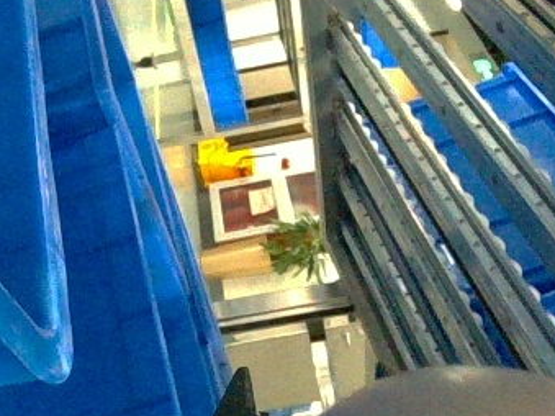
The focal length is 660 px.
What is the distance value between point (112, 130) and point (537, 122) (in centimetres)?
80.1

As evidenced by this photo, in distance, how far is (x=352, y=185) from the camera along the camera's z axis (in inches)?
48.65

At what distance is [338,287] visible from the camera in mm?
1379

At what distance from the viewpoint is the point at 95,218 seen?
0.527 metres

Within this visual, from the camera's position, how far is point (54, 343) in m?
0.170

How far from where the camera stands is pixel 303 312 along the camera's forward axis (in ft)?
4.443

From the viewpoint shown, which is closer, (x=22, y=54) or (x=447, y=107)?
(x=22, y=54)

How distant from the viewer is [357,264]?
4.448ft

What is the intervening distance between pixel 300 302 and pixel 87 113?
844 mm

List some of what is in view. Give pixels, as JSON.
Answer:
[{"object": "beige tray", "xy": [236, 261]}]

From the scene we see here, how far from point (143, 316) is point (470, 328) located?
561 mm

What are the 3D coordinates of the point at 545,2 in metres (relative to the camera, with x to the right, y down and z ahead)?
(0.206, -0.158, 0.524)

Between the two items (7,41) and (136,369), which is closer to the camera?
(7,41)

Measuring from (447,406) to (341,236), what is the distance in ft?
4.277

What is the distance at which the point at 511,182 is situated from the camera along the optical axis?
1.966 feet

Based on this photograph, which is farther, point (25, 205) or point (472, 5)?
point (472, 5)

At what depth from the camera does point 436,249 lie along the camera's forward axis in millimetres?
935

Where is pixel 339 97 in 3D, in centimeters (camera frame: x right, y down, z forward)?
(10.4, -18.6, 112.7)
